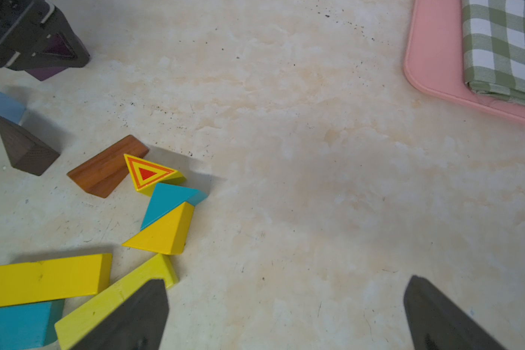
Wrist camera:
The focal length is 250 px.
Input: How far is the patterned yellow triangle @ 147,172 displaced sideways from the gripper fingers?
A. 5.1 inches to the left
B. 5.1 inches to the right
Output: A
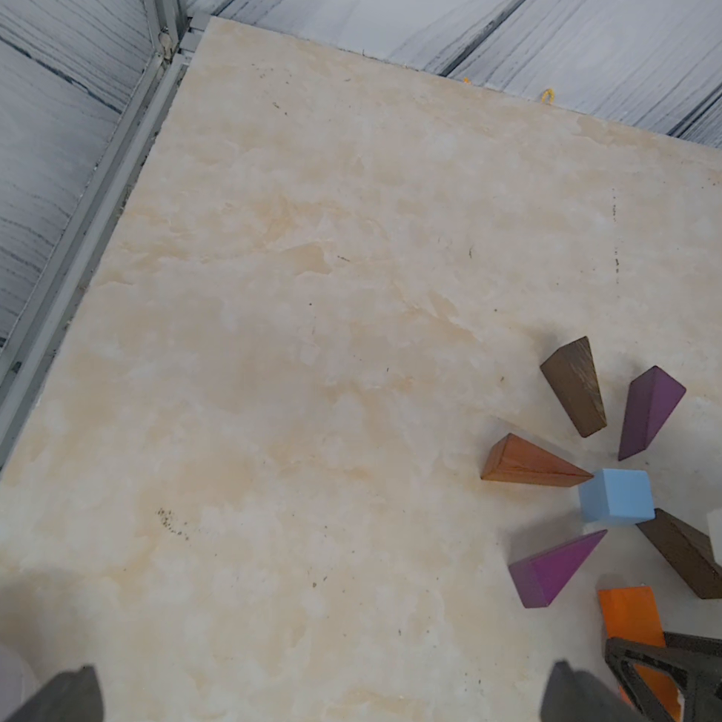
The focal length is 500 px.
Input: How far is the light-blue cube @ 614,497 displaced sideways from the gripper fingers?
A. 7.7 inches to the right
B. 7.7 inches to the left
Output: A
